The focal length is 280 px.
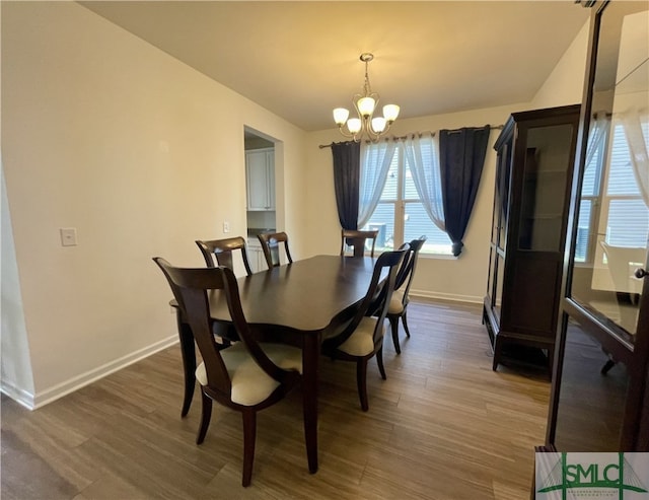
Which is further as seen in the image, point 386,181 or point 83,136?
point 386,181

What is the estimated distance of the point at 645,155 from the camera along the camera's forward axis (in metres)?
0.84

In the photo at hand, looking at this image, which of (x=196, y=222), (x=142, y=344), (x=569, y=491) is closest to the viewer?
(x=569, y=491)

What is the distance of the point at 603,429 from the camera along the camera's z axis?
0.87 metres

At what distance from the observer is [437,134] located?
389 cm

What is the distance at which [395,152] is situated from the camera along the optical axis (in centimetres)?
421

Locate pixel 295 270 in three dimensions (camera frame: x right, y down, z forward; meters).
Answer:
(-0.25, 0.17, 2.41)

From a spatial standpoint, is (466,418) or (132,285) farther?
(132,285)

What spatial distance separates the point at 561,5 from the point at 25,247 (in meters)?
3.77

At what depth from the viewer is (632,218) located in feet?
2.78

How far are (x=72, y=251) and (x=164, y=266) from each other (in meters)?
1.33

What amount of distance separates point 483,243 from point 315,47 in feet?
10.3

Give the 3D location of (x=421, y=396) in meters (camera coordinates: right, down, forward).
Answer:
(0.66, 0.99, 1.93)

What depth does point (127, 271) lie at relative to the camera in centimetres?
229

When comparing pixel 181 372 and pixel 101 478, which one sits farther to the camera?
pixel 181 372

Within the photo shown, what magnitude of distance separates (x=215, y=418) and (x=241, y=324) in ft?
3.24

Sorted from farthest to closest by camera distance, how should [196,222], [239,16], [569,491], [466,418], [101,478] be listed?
[196,222] → [239,16] → [466,418] → [101,478] → [569,491]

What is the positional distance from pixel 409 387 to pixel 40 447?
7.11 feet

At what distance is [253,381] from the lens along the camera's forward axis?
1.29m

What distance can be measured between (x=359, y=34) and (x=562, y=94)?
1.90 meters

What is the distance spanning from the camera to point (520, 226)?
2.15 meters

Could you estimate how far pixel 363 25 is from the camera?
2.09 metres

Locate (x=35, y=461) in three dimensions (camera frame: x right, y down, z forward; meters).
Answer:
(-1.43, 1.05, 1.41)
